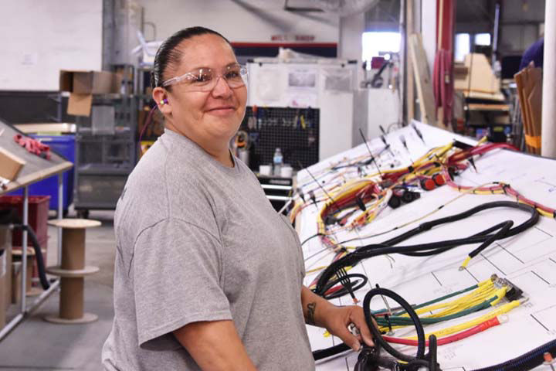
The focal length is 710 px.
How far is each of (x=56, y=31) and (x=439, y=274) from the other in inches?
422

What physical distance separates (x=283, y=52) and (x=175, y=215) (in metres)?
5.24

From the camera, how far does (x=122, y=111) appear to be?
836 centimetres

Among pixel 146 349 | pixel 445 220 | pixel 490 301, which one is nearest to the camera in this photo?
pixel 146 349

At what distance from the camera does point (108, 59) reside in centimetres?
1180

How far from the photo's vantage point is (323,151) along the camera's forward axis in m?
5.81

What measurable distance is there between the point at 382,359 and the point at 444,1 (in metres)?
4.62

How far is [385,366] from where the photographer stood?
4.37 ft

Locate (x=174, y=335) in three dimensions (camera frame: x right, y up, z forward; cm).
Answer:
(-17, -24, 115)

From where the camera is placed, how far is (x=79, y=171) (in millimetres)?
8000

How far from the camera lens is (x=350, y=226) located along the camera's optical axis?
287 centimetres

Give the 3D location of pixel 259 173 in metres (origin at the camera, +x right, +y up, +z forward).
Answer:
(-0.15, 0.10, 5.71)

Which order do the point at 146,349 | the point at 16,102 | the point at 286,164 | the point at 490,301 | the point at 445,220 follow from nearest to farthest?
the point at 146,349 < the point at 490,301 < the point at 445,220 < the point at 286,164 < the point at 16,102

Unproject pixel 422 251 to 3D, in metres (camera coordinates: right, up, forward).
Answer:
(0.40, -0.18, 1.97)

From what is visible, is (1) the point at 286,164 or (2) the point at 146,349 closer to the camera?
(2) the point at 146,349

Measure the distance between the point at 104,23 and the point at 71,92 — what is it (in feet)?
20.3

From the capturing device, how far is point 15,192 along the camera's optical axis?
26.6ft

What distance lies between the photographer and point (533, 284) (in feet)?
4.63

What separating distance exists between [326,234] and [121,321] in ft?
5.35

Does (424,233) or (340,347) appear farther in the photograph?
(424,233)

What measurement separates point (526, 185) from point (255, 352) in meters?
1.14

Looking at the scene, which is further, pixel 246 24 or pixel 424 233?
pixel 246 24

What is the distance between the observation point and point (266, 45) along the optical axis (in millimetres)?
12734
